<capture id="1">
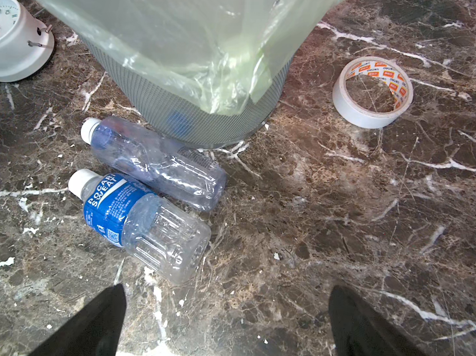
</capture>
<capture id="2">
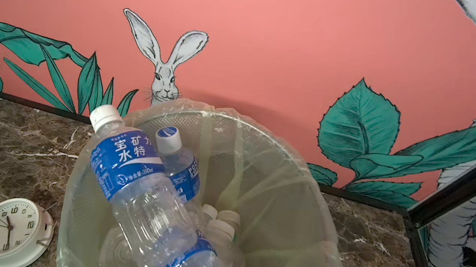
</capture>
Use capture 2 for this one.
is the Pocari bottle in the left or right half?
left

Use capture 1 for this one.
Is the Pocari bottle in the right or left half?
left

